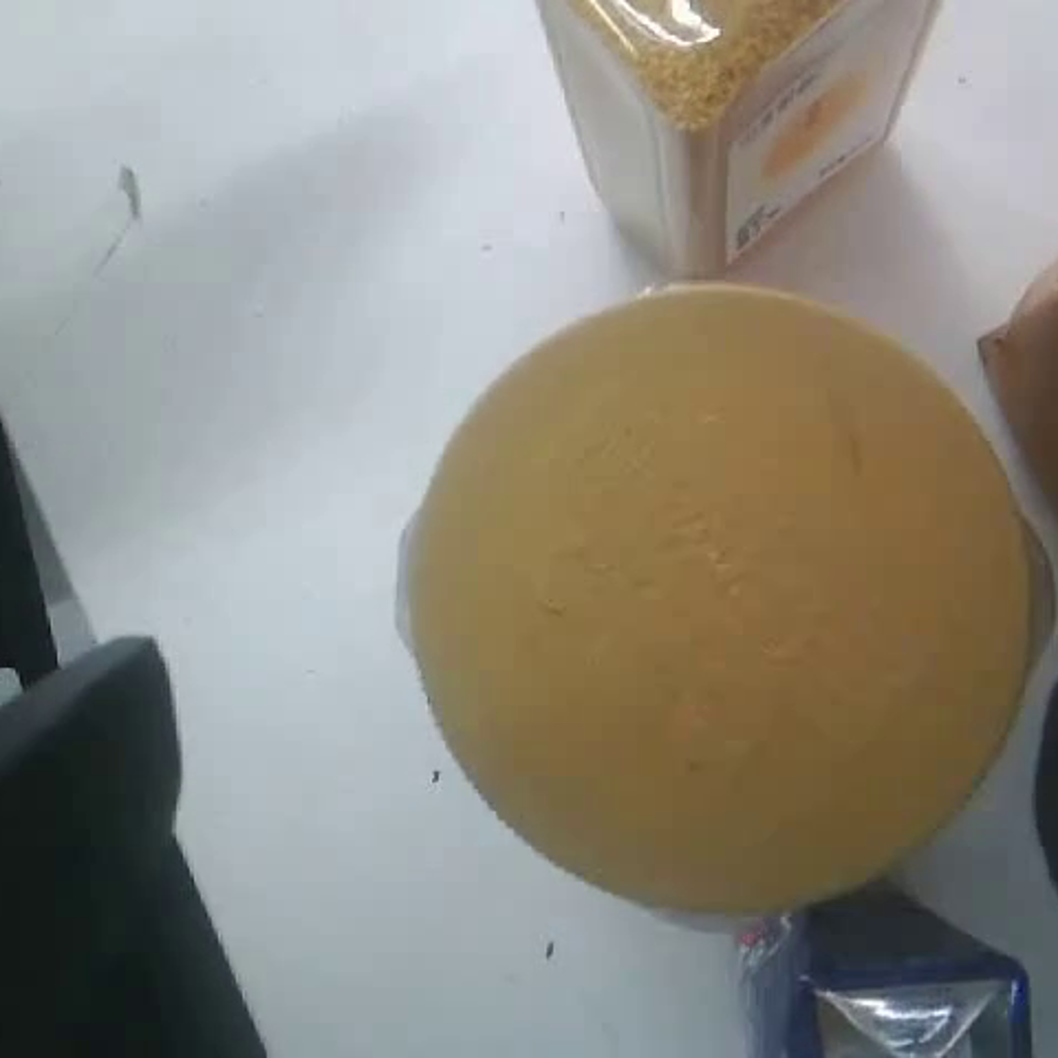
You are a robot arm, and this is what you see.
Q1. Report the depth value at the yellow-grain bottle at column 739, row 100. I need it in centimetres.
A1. 20.9 centimetres

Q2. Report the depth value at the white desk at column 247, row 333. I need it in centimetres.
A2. 34.1 centimetres

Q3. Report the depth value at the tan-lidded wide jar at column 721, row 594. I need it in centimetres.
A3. 15.2 centimetres

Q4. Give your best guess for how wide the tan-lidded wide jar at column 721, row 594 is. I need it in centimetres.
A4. 8.7 centimetres

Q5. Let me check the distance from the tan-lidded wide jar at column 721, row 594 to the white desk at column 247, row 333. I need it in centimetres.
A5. 23.7 centimetres

